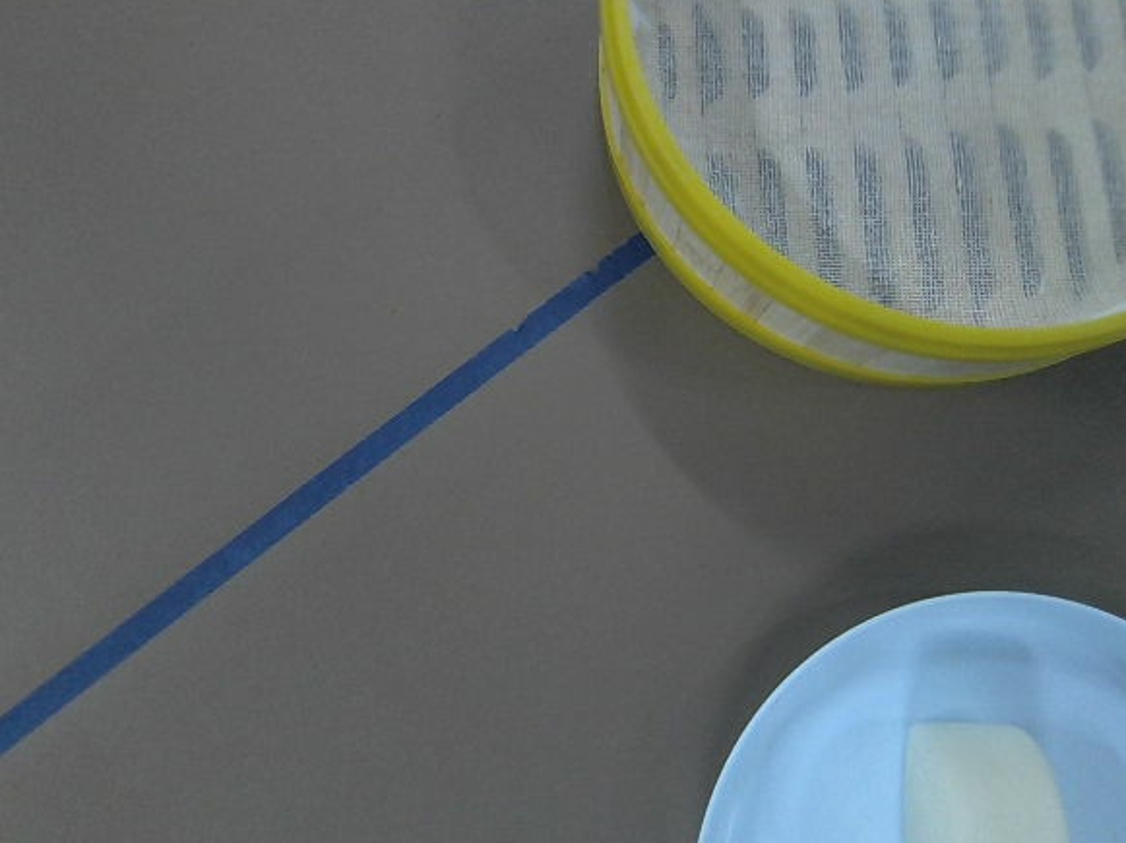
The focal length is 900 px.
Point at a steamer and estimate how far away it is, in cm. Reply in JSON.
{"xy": [931, 128], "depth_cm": 28.7}
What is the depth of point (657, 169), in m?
0.248
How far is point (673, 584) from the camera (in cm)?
29.0
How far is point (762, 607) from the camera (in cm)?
28.9
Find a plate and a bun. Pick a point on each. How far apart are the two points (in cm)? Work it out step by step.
Plate: pixel (834, 766), depth: about 27.7 cm
Bun: pixel (985, 785), depth: about 25.9 cm
Difference across the image: about 3.9 cm
Depth difference = 27.7 - 25.9 = 1.8 cm
Distance = sqrt(difference across the image^2 + depth difference^2) = sqrt(3.9^2 + 1.8^2) = 4.3 cm
